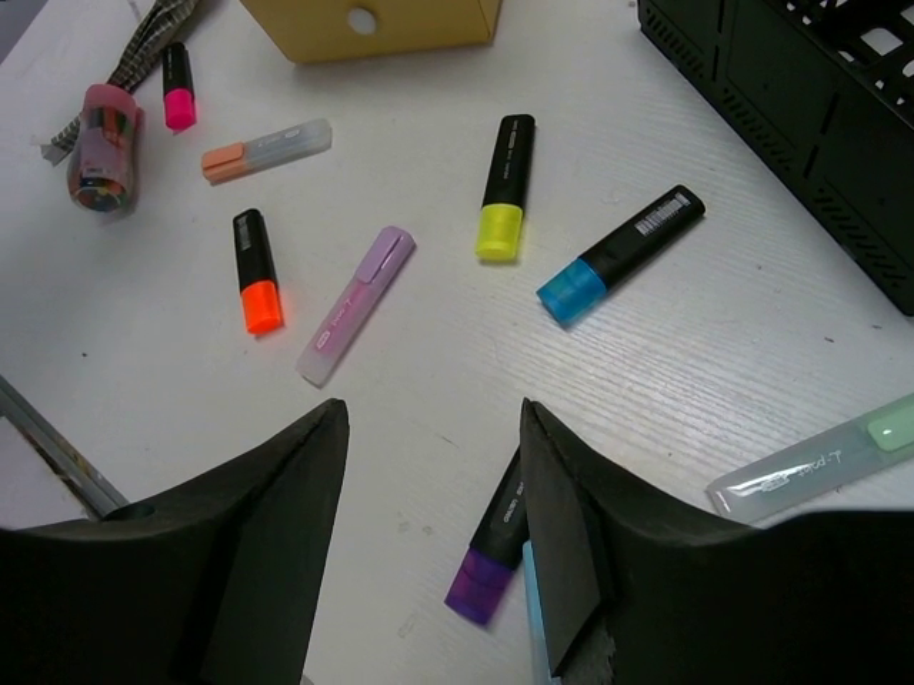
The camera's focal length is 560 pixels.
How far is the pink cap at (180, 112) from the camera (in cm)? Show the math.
Physical size ≈ 3.8 cm
Edges: (180, 89), (180, 130)
Apparent size = 130 − 89 = 41 px
Distance from the camera = focal length × physical size / apparent size = 560 × 3.8 / 41 = 51.9 cm
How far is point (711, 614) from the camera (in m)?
0.048
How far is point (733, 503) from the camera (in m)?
0.269
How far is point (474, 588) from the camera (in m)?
0.289
